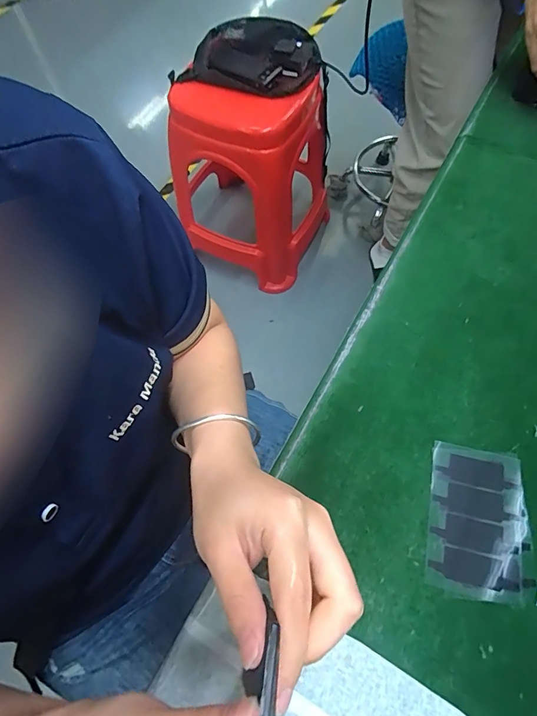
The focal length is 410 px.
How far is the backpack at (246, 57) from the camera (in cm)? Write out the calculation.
Edge pixels: (169, 78), (322, 62)
Actual span ≈ 35.4 cm
Span in pixels = √((322 - 169)² + (78 - 62)²) = 154 px
Distance = focal length · actual span / span in pixels = 410 · 35.4 / 154 = 94.2 cm
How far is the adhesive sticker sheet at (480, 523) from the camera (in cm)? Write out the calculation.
Edge pixels: (481, 450), (481, 602)
Actual span ≈ 10.4 cm
Span in pixels = 602 - 450 = 152 px
Distance = focal length · actual span / span in pixels = 410 · 10.4 / 152 = 28.1 cm
